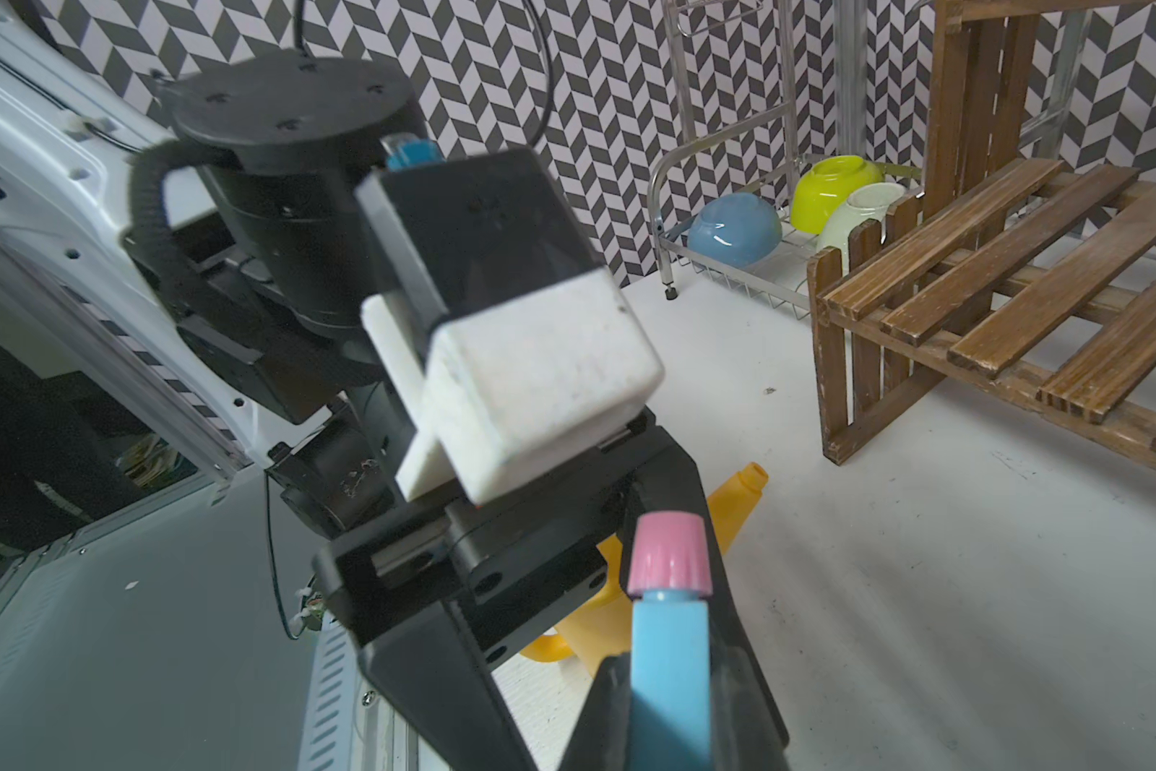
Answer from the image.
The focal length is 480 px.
From the viewpoint of this photo, the pink nozzle is 0.095m away.
A grasp on the pink nozzle requires a jaw opening of about 0.015m.
